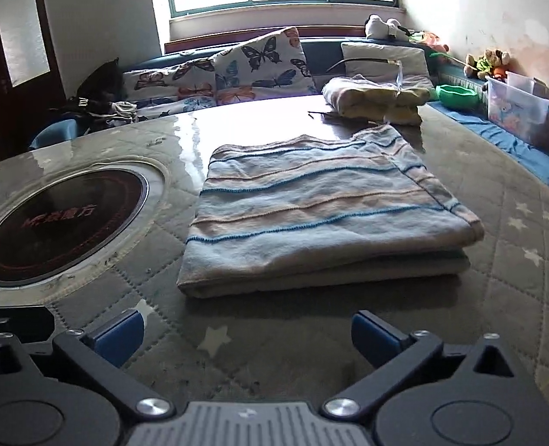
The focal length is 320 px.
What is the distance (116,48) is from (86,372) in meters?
2.32

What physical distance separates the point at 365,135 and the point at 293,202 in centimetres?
14.8

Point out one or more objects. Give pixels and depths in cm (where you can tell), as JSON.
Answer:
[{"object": "striped garment", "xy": [317, 213], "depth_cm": 22.8}, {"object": "quilted table", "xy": [529, 265]}]

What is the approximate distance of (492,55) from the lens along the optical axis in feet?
4.52

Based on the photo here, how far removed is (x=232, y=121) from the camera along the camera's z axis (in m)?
0.52

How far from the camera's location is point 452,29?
176.5 centimetres

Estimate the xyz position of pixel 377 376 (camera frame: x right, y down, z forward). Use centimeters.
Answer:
(2.5, 3.6, 6.8)

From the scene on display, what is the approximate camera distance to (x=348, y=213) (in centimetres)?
21.9

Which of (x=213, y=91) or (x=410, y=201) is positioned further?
(x=213, y=91)

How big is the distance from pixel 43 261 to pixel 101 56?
7.033ft

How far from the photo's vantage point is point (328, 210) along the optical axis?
0.23 m

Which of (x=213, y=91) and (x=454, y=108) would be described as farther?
(x=213, y=91)

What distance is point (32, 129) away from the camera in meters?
2.04

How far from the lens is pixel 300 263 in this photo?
19.2cm

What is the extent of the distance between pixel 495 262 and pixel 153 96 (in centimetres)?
195.3

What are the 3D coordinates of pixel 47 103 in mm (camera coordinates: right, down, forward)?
(-1771, -976, 1945)

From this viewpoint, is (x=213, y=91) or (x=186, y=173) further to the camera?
(x=213, y=91)

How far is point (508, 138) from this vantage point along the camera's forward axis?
1.21 m
